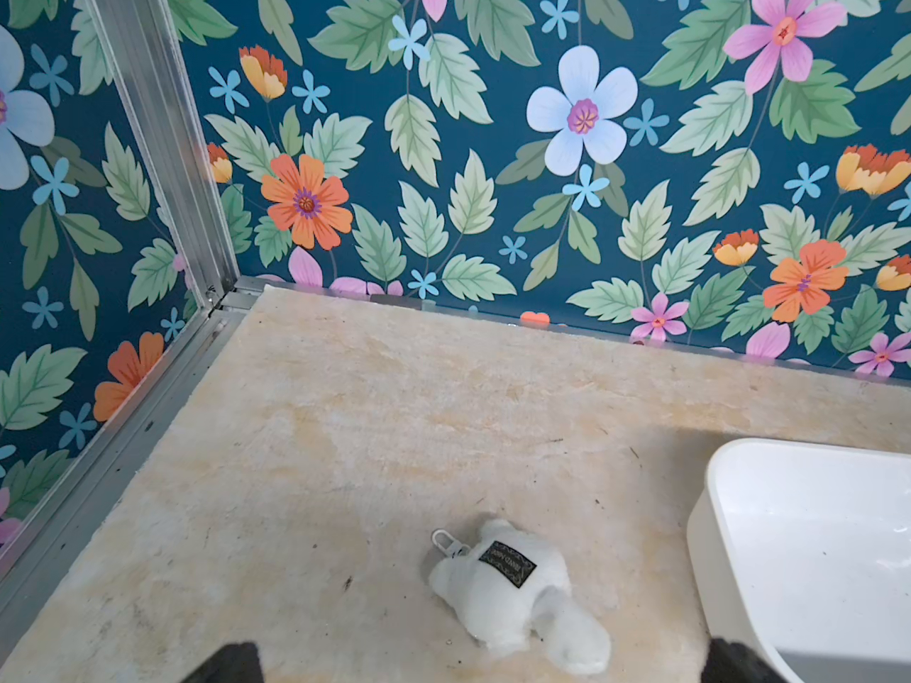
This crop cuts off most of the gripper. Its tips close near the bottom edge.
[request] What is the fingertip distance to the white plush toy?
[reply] The white plush toy is located 16.9 centimetres from the end effector's fingertips.
